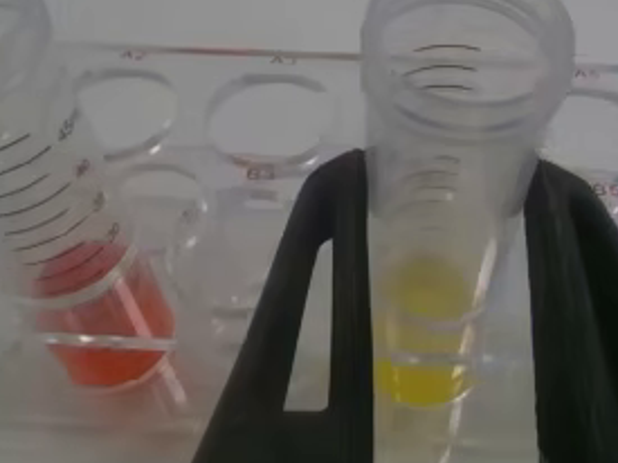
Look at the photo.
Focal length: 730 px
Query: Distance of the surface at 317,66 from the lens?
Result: Estimated at 0.179 m.
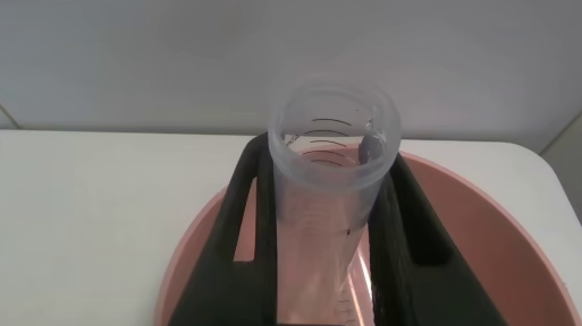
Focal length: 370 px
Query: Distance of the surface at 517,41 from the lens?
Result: Estimated at 0.204 m.
